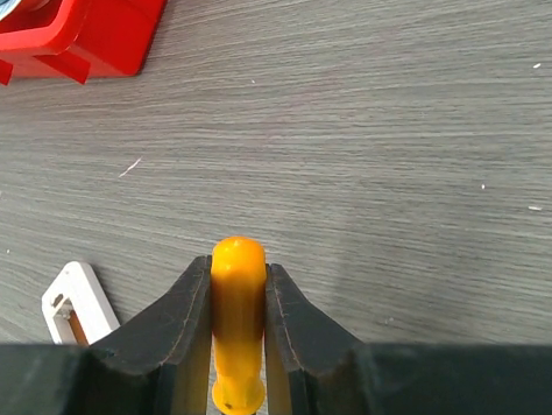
real distance the spot at pixel (21, 245) to the spot at pixel (398, 78) (centimetres):
33.2
range to the spot at pixel (398, 78) (centimetres):
23.9
larger camera distance the spot at pixel (21, 245) or the spot at pixel (26, 16):
spot at pixel (26, 16)
Euclidean distance the spot at pixel (108, 13) to the spot at pixel (26, 16) (centimetres):
21.9
depth at the spot at pixel (235, 9) (centimetres):
31.7
the spot at pixel (108, 13) observed depth (centimetres):
31.3
Euclidean distance the spot at pixel (8, 147) to the spot at pixel (235, 9) (centimetres):
28.0
